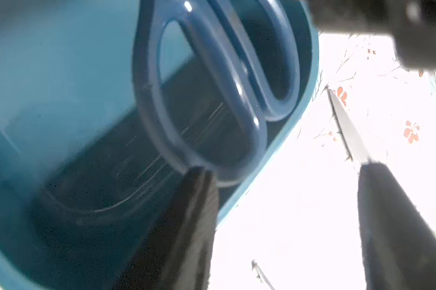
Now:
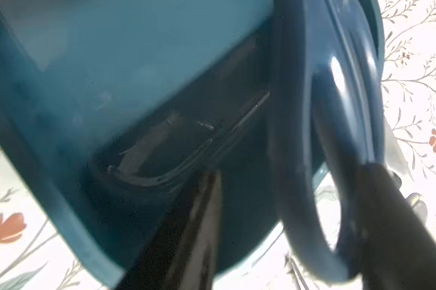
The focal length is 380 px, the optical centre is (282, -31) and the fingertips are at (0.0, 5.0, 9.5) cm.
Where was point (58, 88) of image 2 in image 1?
[0, 125]
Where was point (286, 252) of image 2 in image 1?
[251, 260]
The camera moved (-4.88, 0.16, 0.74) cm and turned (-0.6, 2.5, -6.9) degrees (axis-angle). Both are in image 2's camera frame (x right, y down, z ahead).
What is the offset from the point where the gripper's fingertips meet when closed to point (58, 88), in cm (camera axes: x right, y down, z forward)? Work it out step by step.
In image 1: (0, 125)
Lens distortion: small
With the camera's turn undone = (0, 125) rotated by (0.6, -2.5, 6.9) degrees = (-43, 89)
Shift in x = -43 - 58 = -101 px
Pixels from centre = -43 - 282 = -325 px
Depth = (focal length · move right - pixels from centre · move ahead) / shift = (380 · (-4.88) - (-325) · 0.74) / (-101) = (-1854.4 - (-240.5)) / (-101) = -1613.9 / (-101) = 16.0 cm
Right of the camera ≈ -9.5 cm
Down from the camera ≈ 4.7 cm
Offset = (right, down, depth) - fingertips = (-9.5, 4.7, 16.0) - (0.0, 5.0, 9.5) = (-9.5, -0.3, 6.5) cm
Between the fingers? no
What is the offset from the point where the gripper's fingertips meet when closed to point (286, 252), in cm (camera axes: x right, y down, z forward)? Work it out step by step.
In image 1: (251, 260)
Lens distortion: small
With the camera's turn undone = (251, 260) rotated by (0.6, -2.5, 6.9) degrees = (200, 249)
Shift in x = 200 - 286 = -86 px
Pixels from centre = 200 - 282 = -82 px
Depth = (focal length · move right - pixels from centre · move ahead) / shift = (380 · (-4.88) - (-82) · 0.74) / (-86) = (-1854.4 - (-60.68)) / (-86) = -1793.72 / (-86) = 20.9 cm
Right of the camera ≈ 0.2 cm
Down from the camera ≈ 14.7 cm
Offset = (right, down, depth) - fingertips = (0.2, 14.7, 20.9) - (0.0, 5.0, 9.5) = (0.2, 9.7, 11.4) cm
Between the fingers? no
